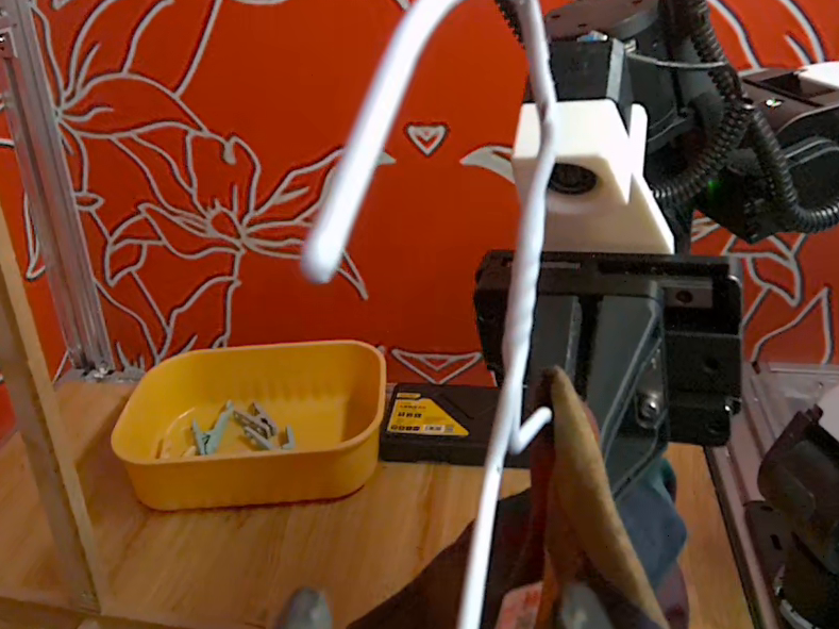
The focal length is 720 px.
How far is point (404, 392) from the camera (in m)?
0.754
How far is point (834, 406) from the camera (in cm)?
48.8
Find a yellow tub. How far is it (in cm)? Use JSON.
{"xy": [319, 385], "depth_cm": 77.2}
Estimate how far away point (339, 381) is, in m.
0.771
